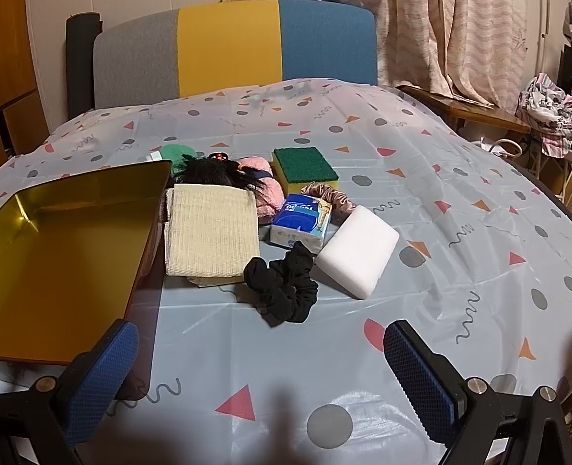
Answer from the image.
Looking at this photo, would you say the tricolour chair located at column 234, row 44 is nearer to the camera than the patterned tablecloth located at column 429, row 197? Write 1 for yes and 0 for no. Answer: 0
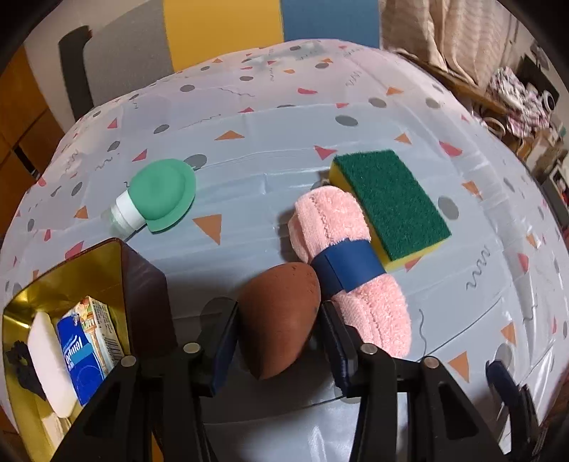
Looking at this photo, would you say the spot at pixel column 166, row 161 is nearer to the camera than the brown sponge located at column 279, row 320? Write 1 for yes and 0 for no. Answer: 0
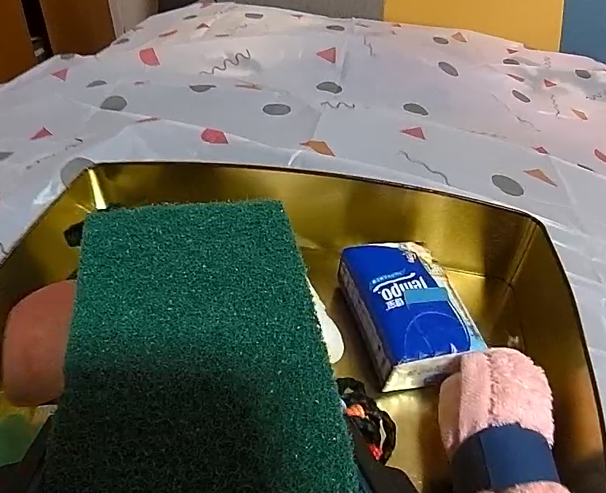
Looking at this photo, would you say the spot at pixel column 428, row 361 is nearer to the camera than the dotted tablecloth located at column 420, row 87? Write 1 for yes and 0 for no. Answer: 1
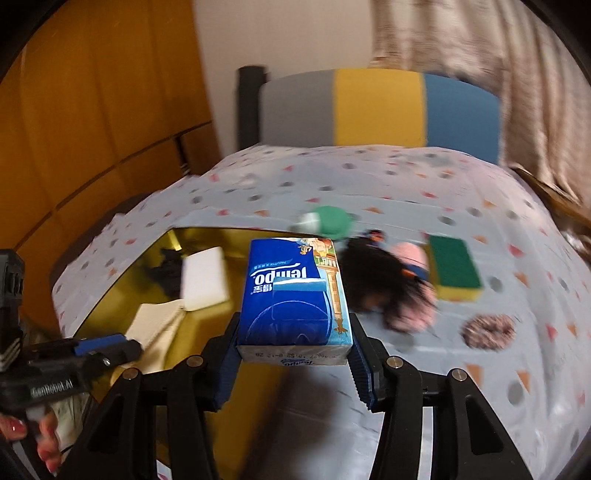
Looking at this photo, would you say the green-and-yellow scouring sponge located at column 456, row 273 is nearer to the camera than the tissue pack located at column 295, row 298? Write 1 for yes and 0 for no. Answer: 0
